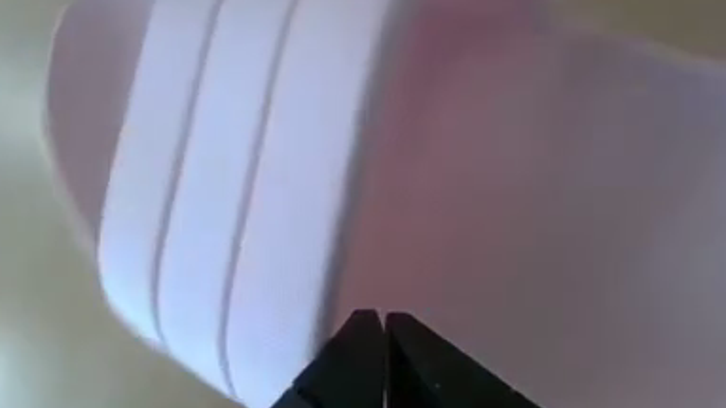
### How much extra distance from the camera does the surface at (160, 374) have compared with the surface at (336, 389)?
10.1 cm.

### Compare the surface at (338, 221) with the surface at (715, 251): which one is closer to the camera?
The surface at (338, 221).

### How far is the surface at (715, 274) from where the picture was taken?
12.8 cm.

